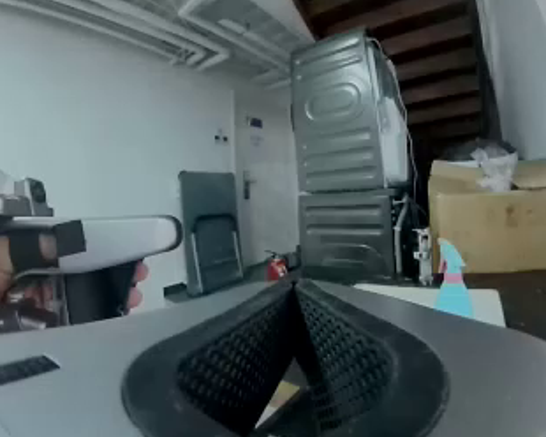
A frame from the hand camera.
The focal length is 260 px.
**Estimate the distance that separates the surface at (397, 152) and the surface at (349, 170).**
0.8 ft

**Depth of the surface at (180, 71) from the viewer?**
7.7 ft

**Give me the depth of the surface at (206, 281).**
7.7 ft

**Work out how far the surface at (397, 152) is from the camera's viewpoint.**
3.8 ft

**Give the 3D distance separating the surface at (462, 265) and the surface at (296, 101).**
3.9 ft

**Give an estimate of the distance between the surface at (180, 71) and the surface at (206, 281).**
6.5 ft

**Answer this for the image: the surface at (462, 265) closer to the camera than the surface at (458, 27)? True or false?**
true

**What's the range from the camera to the surface at (296, 101)?**
4.4 ft

